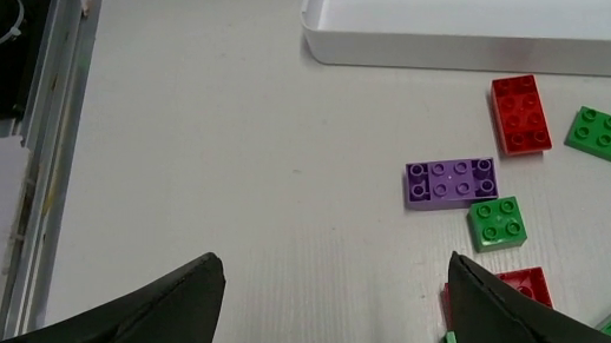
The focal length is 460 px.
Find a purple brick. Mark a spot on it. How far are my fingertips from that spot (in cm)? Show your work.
Where the fingertips would meet: pixel (334, 265), depth ≈ 14.9 cm
Purple brick: pixel (451, 183), depth ≈ 33.1 cm
Forward = object depth − fingertip depth = 33.1 − 14.9 = 18.2 cm
Right of the fingertips ≈ 7.6 cm
Down from the fingertips ≈ -3.9 cm
Straight-line distance = √(forward² + right² + down²) = √(18.2² + 7.6² + (-3.9)²) = 20.1 cm
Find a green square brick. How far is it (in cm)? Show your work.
Position in the image: (497, 223)
Edges: (492, 200), (500, 249)
Apparent span = √((500 − 492)² + (249 − 200)²) = 50 px
True span ≈ 3.4 cm
Distance = focal length × true span / apparent span = 460 × 3.4 / 50 = 31.3 cm
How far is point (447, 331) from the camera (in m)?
0.306
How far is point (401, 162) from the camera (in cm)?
36.3
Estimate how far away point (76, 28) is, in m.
0.462
